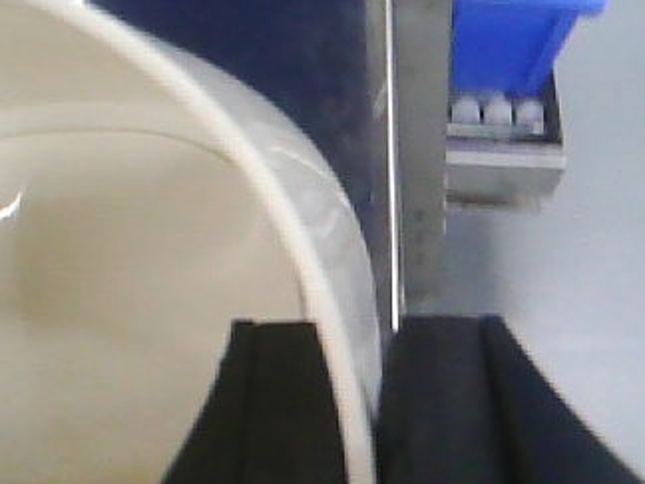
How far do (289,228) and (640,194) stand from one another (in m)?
1.16

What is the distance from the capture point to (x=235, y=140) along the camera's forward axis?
0.11 m

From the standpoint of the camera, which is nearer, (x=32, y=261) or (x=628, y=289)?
(x=32, y=261)

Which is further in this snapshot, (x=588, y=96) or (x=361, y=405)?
(x=588, y=96)

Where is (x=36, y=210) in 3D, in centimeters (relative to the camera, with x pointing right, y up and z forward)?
(-5.4, 0.6, 19.0)

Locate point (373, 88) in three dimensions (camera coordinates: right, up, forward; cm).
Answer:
(1.8, 5.5, 35.1)

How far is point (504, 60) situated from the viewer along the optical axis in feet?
3.48

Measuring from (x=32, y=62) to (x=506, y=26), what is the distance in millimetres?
903

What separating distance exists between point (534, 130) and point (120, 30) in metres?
1.01

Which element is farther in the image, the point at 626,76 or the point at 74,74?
the point at 626,76

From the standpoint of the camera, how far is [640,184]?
1.20m

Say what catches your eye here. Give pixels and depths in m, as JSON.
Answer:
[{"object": "white bin", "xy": [28, 273], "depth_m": 0.193}]

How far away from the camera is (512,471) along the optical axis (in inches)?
3.48

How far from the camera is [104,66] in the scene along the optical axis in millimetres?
162

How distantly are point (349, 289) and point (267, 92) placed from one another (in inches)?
9.88

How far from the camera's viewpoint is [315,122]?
1.126 ft

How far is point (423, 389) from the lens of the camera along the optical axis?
0.10 meters

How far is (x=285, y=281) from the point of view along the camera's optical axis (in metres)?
0.18
